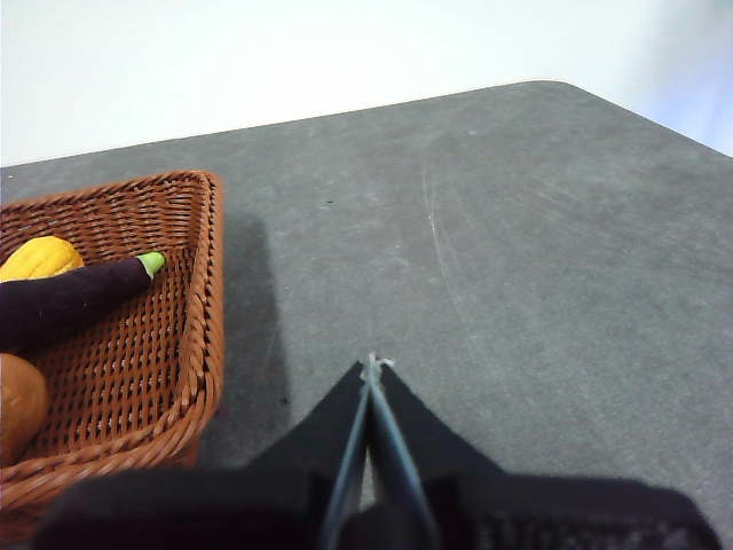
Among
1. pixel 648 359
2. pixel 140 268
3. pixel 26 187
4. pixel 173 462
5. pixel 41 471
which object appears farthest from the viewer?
pixel 26 187

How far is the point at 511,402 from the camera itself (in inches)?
10.69

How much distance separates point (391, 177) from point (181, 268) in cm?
22.9

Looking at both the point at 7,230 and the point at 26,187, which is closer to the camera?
the point at 7,230

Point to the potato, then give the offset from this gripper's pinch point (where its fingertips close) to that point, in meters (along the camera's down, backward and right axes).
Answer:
(17, 408), offset (0.036, -0.102, -0.163)

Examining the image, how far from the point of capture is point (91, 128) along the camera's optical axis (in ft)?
2.144

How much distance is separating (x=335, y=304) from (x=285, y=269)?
6.3 centimetres

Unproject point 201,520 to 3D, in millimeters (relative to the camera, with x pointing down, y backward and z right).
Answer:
(25, -52, -17)

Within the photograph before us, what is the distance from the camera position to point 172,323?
1.101ft

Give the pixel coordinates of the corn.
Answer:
[40, 257]

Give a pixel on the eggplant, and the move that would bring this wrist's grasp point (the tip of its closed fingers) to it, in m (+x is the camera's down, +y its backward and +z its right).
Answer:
[69, 300], offset (-0.010, -0.169, -0.179)

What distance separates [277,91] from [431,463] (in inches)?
26.23

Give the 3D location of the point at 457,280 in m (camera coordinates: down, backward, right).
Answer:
(0.005, -0.365, 0.058)

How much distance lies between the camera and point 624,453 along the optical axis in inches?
9.51

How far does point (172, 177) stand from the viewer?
1.319 ft

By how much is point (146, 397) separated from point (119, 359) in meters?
0.040

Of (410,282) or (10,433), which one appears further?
(410,282)

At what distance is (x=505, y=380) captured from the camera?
0.284 meters

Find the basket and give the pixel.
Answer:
[173,344]

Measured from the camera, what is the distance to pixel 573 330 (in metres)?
0.312

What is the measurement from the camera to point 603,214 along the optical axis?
419 millimetres
